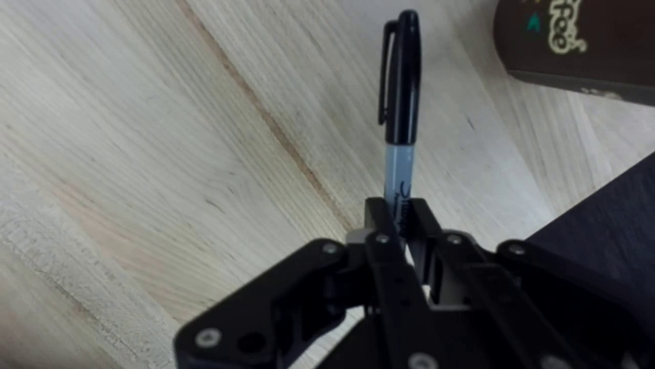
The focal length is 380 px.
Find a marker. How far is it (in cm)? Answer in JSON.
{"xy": [399, 109], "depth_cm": 14.7}
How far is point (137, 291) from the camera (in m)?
0.206
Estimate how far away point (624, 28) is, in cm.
11.0
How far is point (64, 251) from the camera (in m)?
0.195
